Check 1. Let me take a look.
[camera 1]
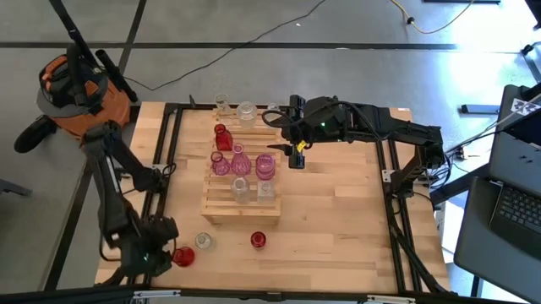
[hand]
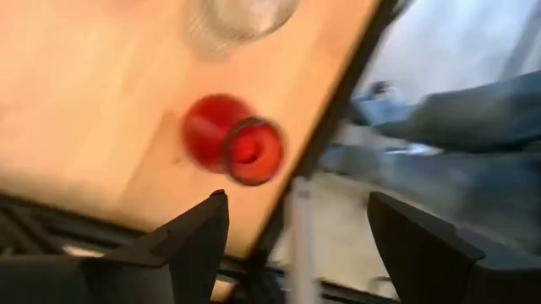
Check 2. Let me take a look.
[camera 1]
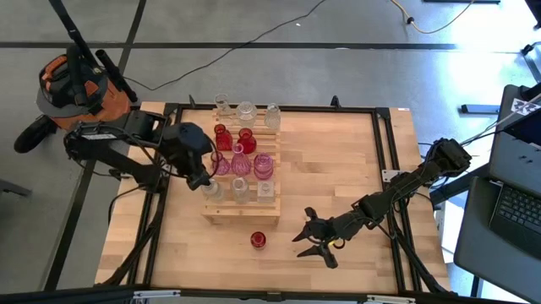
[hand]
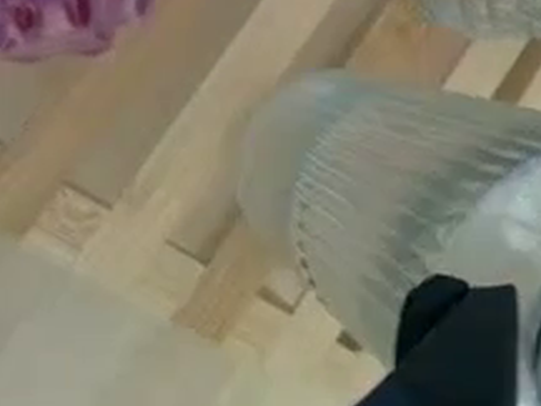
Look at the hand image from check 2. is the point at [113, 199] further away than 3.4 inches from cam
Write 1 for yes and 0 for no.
1
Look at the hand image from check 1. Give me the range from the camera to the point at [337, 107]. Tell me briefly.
12.3 inches or so.
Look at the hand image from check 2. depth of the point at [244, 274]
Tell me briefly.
8.6 inches, roughly.
